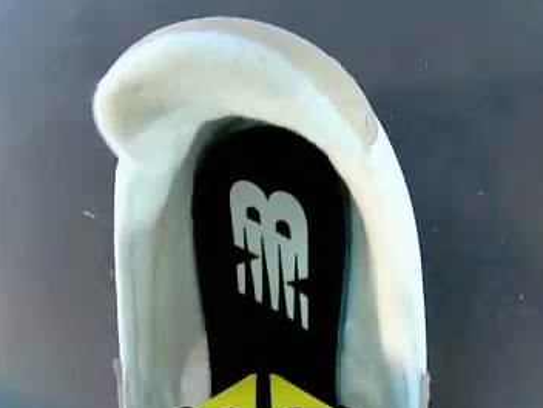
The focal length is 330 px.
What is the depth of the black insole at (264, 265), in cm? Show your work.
Real size: about 5.8 cm
Edges: (196, 265), (344, 265)
Apparent size = 344 - 196 = 148 px
Distance from the camera = focal length * real size / apparent size = 330 * 5.8 / 148 = 12.9 cm
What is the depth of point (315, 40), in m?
0.147
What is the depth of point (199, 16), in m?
0.156
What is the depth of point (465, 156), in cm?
13.9
